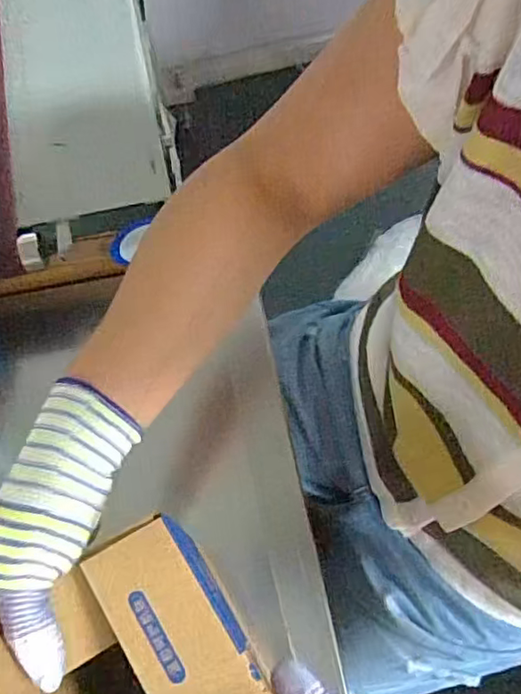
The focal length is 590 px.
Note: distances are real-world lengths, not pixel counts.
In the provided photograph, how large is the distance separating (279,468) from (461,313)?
0.34 m

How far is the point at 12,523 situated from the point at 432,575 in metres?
0.36

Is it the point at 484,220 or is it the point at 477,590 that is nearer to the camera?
the point at 484,220

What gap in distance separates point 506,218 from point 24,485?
254 millimetres

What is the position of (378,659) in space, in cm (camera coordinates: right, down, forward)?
(10.8, 28.6, 52.4)

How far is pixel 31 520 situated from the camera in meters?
0.27

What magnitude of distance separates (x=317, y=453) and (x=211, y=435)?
108 mm

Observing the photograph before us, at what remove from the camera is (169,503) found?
1.885ft

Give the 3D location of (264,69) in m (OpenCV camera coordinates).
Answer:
(0.009, -0.751, 1.668)

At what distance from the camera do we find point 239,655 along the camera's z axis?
0.875 feet

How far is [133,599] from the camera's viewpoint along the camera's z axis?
0.27 meters

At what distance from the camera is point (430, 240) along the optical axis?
30.6 centimetres

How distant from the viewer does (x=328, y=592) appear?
56.2 centimetres

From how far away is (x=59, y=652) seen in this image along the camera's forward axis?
0.883 feet

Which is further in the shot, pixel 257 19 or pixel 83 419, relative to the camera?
pixel 257 19

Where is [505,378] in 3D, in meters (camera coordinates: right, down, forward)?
(0.129, 0.018, 0.314)

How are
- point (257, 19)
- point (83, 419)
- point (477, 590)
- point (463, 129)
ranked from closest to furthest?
point (463, 129) → point (83, 419) → point (477, 590) → point (257, 19)

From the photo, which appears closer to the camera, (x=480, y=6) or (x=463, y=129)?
(x=480, y=6)

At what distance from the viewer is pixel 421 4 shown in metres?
0.25

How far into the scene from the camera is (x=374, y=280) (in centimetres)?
75.6

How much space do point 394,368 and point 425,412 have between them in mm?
37

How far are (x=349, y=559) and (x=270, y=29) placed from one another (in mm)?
1665

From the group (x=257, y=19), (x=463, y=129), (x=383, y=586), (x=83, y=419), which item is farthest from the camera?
(x=257, y=19)
